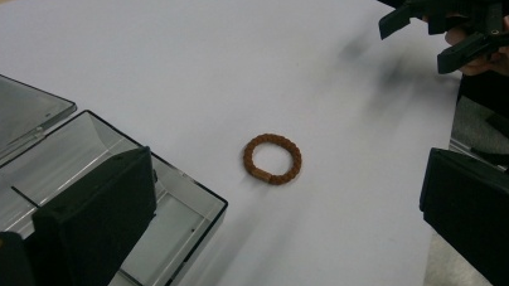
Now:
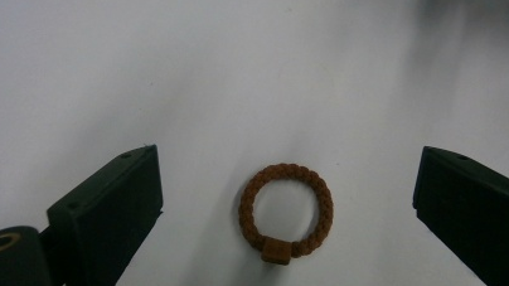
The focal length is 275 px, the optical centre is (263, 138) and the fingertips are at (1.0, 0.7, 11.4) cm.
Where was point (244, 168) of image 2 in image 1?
[251, 135]
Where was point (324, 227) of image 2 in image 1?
[293, 171]
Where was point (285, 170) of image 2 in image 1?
[274, 137]
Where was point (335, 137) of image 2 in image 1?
[310, 130]
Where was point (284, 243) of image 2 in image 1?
[268, 173]
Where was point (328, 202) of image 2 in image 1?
[298, 159]
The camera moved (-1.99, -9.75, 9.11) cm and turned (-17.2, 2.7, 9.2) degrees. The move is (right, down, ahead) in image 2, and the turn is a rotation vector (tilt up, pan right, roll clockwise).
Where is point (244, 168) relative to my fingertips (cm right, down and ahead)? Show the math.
Match in image 1: (251, 135)
Lens distortion: small
Corrected for the turn = (251, 135) rotated by (17.2, -2.7, -9.2) degrees = (230, 53)
Shift in y = 53 - 168 = -115 px
Pixels from centre = 53 - 138 = -85 px
Depth = (focal length · move down - pixels from centre · move ahead) / shift = (275 · (-9.75) - (-85) · 9.11) / (-115) = (-2681.25 - (-774.35)) / (-115) = -1906.9 / (-115) = 16.6 cm
Right of the camera = (x - centre x) · depth / focal length = (244 - 263) · 16.6 / 275 = -1.1 cm
Down from the camera = (y - centre y) · depth / focal length = (168 - 138) · 16.6 / 275 = 1.8 cm
Offset = (right, down, depth) - fingertips = (-1.1, 1.8, 16.6) - (1.0, 0.7, 11.4) = (-2.1, 1.1, 5.2) cm
Is that point where the fingertips would close? no
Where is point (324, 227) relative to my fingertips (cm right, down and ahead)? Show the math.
Match in image 1: (293, 171)
Lens distortion: small
Corrected for the turn = (293, 171) rotated by (17.2, -2.7, -9.2) degrees = (278, 84)
Shift in y = 84 - 227 = -143 px
Pixels from centre = 84 - 138 = -54 px
Depth = (focal length · move down - pixels from centre · move ahead) / shift = (275 · (-9.75) - (-54) · 9.11) / (-143) = (-2681.25 - (-491.94)) / (-143) = -2189.31 / (-143) = 15.3 cm
Right of the camera = (x - centre x) · depth / focal length = (324 - 263) · 15.3 / 275 = 3.4 cm
Down from the camera = (y - centre y) · depth / focal length = (227 - 138) · 15.3 / 275 = 5.0 cm
Offset = (right, down, depth) - fingertips = (3.4, 5.0, 15.3) - (1.0, 0.7, 11.4) = (2.4, 4.3, 3.9) cm
Is that point where the fingertips would close? no
